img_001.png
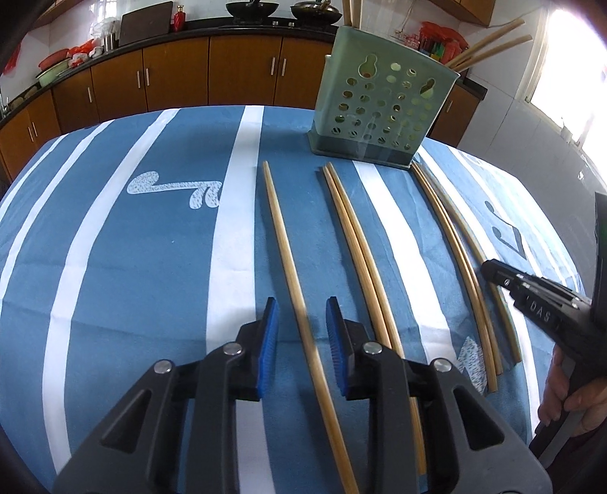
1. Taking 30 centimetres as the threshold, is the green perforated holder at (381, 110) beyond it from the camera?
no
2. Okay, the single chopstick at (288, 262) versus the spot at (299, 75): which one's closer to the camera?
the single chopstick at (288, 262)
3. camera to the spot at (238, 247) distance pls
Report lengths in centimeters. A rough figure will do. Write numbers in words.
fifteen centimetres
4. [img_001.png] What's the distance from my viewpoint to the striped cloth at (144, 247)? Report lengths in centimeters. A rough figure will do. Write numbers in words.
fourteen centimetres
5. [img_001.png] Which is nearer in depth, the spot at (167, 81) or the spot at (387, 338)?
the spot at (387, 338)
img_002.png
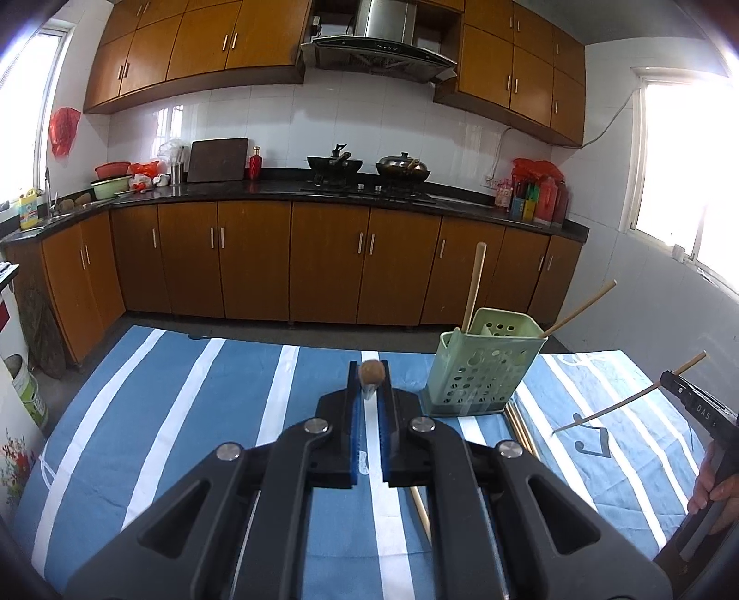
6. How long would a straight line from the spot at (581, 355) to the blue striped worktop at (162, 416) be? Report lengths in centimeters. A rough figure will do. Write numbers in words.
eighty-four centimetres
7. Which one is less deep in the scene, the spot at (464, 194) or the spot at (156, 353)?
the spot at (156, 353)
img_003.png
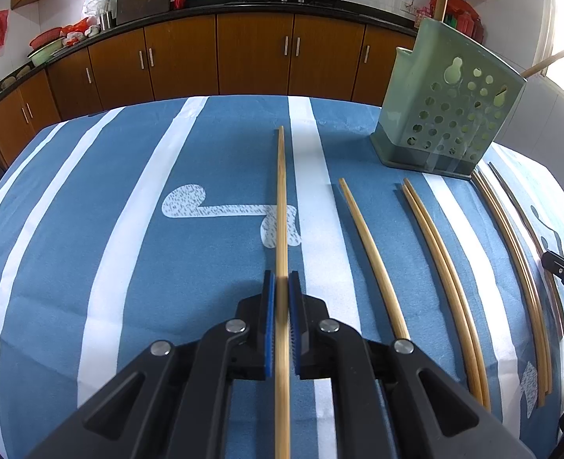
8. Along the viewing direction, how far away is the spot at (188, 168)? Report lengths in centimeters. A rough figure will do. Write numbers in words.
nineteen centimetres
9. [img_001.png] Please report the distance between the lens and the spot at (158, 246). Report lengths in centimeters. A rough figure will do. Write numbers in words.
fourteen centimetres
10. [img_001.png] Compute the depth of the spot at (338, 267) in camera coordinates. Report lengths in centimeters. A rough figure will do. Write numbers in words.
sixteen centimetres
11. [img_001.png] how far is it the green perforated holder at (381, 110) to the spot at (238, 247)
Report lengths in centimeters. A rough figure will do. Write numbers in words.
nineteen centimetres
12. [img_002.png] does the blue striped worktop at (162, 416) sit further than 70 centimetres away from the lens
no
